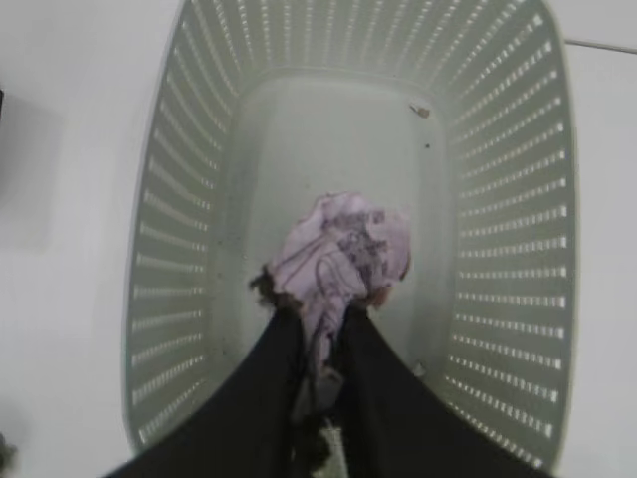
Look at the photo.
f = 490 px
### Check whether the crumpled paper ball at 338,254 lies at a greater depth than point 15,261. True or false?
False

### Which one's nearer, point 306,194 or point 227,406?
Point 227,406

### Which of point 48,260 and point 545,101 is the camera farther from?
Point 48,260

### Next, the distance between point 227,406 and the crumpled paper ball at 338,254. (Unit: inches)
1.7 inches

